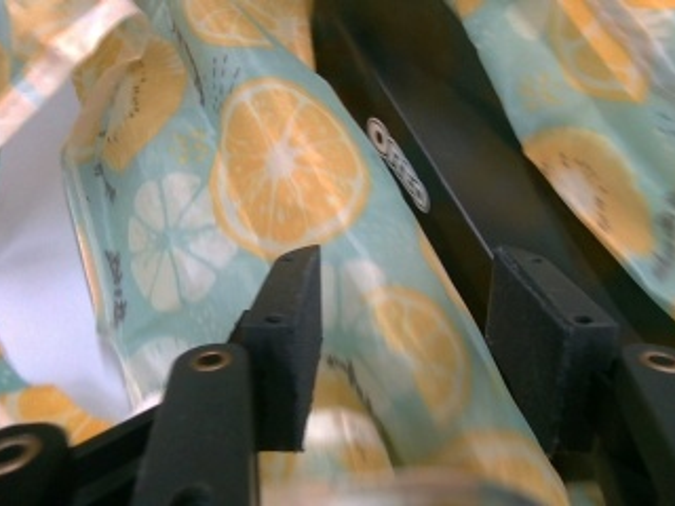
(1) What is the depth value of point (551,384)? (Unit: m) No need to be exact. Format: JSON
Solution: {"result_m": 0.07}
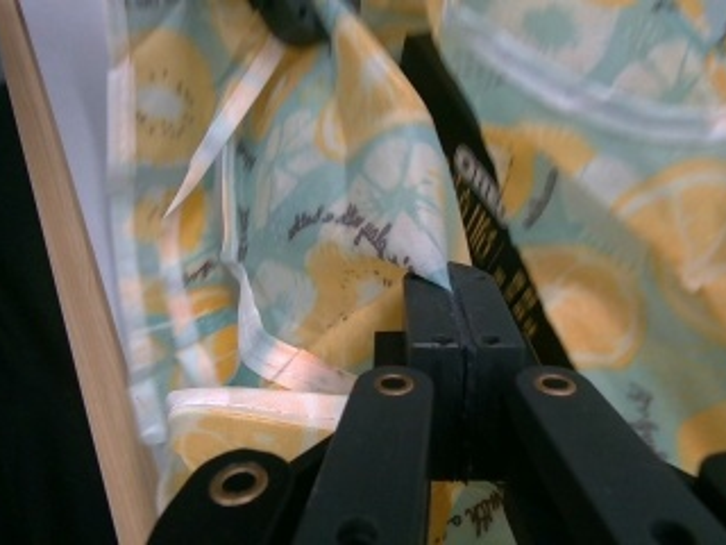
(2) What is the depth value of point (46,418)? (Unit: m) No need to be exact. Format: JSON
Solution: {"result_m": 0.23}
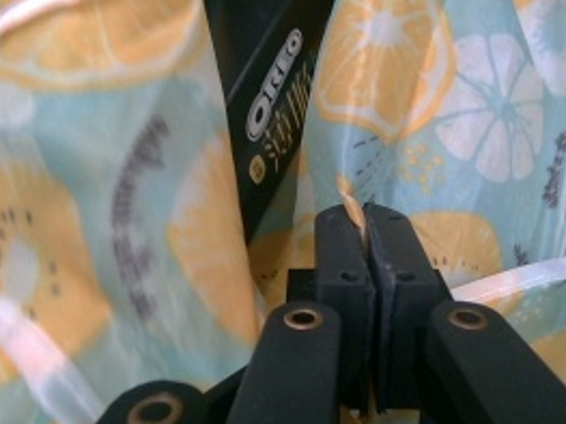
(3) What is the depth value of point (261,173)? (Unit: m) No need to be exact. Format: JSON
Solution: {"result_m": 0.16}
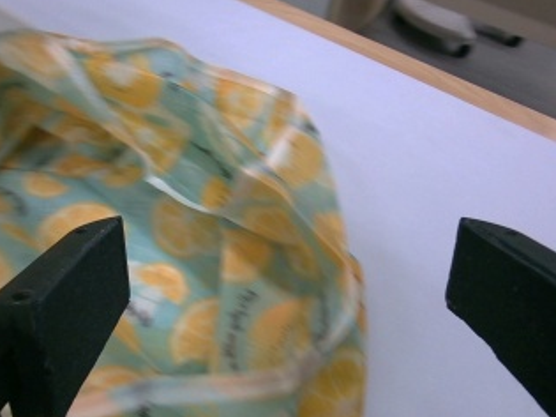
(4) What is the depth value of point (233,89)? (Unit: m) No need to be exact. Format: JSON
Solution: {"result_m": 0.27}
